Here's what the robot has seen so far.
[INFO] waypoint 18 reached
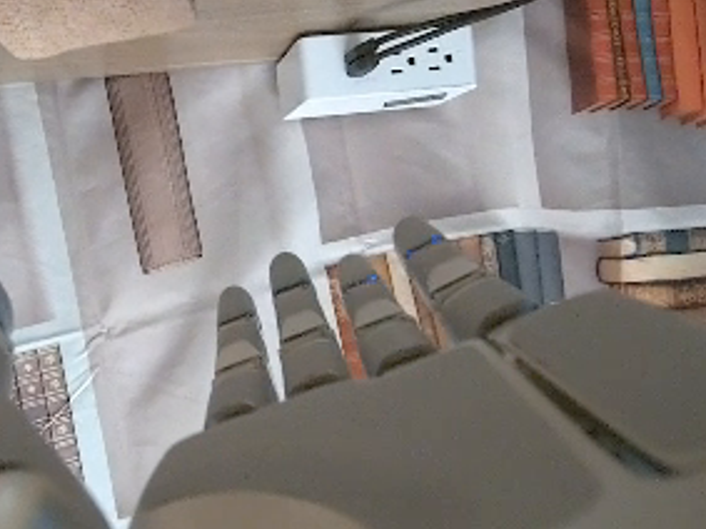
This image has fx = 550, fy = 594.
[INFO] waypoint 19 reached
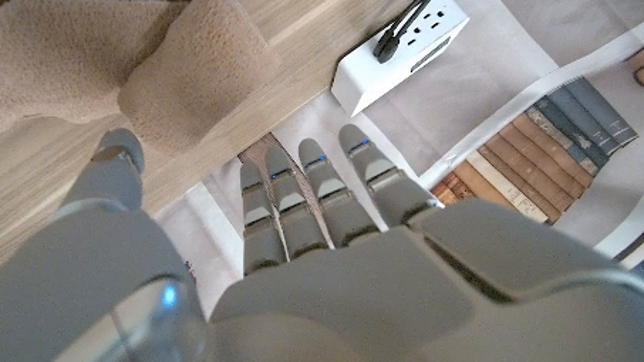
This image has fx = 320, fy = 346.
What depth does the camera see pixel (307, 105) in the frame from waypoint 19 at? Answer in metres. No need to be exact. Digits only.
0.40
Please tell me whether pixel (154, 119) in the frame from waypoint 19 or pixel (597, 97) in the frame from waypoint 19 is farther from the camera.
pixel (597, 97) in the frame from waypoint 19
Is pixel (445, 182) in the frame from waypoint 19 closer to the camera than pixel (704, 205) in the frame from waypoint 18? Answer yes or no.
Yes.
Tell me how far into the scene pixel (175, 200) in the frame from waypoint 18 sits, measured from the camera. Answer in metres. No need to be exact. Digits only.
0.43
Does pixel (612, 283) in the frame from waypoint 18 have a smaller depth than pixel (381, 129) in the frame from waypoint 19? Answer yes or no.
No.
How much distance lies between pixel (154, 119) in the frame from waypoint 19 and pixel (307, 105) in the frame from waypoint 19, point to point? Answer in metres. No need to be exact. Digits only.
0.27
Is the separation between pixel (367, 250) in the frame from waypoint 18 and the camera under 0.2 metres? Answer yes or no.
No.
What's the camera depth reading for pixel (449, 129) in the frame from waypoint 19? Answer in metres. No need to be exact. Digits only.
0.42
